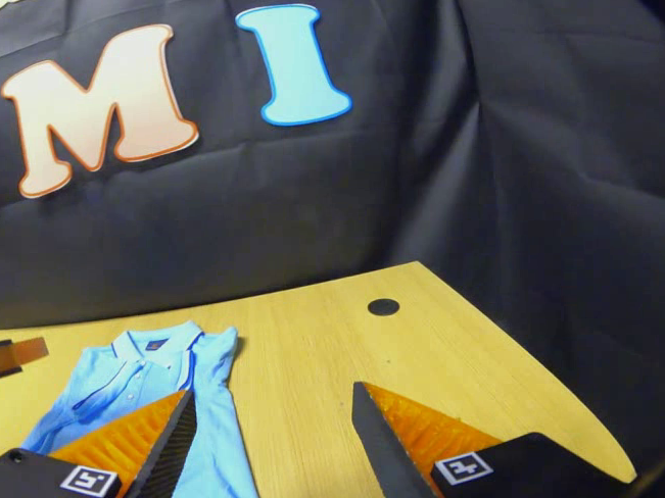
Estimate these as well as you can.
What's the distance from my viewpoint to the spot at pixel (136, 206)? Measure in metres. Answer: Around 0.49 m.
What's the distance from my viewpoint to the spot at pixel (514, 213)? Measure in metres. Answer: Around 0.70 m.
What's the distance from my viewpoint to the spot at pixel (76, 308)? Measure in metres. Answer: Around 0.52 m.
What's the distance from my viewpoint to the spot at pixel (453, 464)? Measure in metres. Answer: Around 0.07 m.
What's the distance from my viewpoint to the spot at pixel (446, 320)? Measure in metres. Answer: Around 0.47 m.
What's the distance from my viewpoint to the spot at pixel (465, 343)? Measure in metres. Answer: Around 0.42 m.
